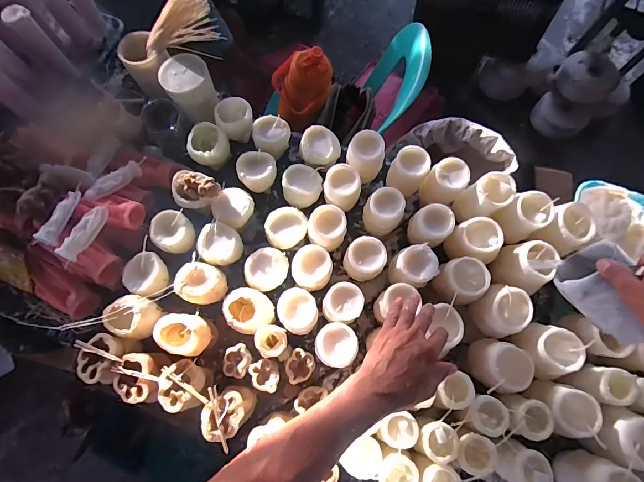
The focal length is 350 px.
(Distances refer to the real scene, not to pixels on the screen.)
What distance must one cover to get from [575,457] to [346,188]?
0.532 metres

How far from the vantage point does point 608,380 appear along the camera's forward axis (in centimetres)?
49.7

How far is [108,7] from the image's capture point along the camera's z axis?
1.017 meters

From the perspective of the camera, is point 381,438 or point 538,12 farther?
point 538,12

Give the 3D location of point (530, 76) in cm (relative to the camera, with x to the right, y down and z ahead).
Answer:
(85.2, -67.1, 143.1)

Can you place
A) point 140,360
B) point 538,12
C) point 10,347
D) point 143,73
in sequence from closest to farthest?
1. point 140,360
2. point 143,73
3. point 10,347
4. point 538,12

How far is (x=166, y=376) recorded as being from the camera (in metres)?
0.523

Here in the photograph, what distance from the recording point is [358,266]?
21.48 inches

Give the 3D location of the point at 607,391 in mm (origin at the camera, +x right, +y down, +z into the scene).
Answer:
(402, 211, 494)

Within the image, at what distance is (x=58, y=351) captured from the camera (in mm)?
1007

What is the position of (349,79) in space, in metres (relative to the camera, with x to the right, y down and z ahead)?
(0.124, -0.721, 1.564)

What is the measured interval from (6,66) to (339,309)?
76.2 cm

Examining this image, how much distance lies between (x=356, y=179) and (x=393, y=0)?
5.142 ft

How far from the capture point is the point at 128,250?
0.616 m

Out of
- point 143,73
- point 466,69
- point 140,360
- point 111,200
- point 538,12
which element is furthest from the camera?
point 466,69

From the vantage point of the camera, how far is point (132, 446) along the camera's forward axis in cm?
104.6

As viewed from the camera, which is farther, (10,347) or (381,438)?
(10,347)

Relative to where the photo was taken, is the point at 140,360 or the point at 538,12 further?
the point at 538,12

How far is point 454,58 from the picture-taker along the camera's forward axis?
1.536m

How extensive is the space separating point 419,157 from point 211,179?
0.355 metres

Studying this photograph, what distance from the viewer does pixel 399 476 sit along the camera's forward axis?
47.2 centimetres

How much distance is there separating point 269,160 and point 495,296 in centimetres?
44.0

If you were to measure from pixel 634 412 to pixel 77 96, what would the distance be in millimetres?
1202
